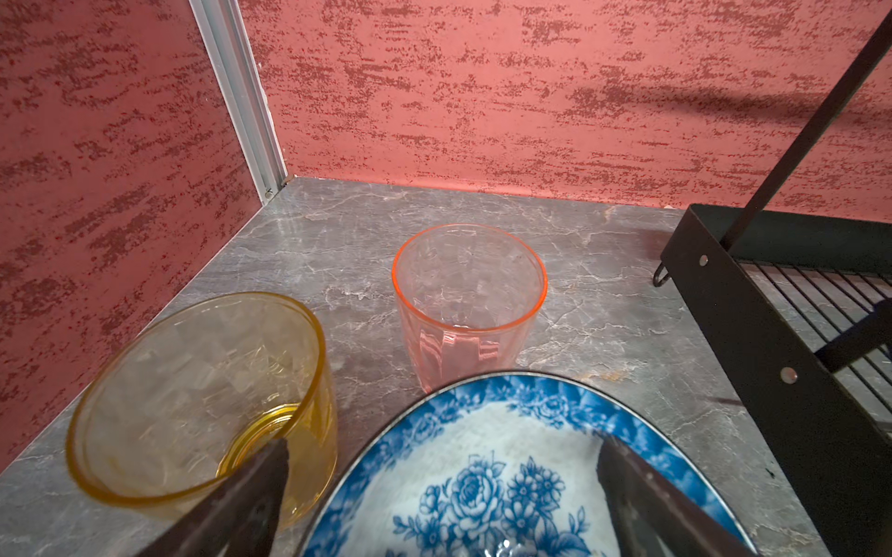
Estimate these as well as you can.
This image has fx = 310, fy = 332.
I need the approach-axis distance from the fingertips to the blue-white bowl @ (456, 445). (Unit: cm) Number only. 0.9
How far forward must the end effector still travel before its fingertips draw level with the dish rack @ (782, 281)? (Unit: cm) Number only. 18.1
How far left or right of the fingertips is the blue-white bowl @ (456, 445)? (Unit: cm) right 0.6
Compared with the jaws, is the dish rack @ (782, 281) on the left or the right? right
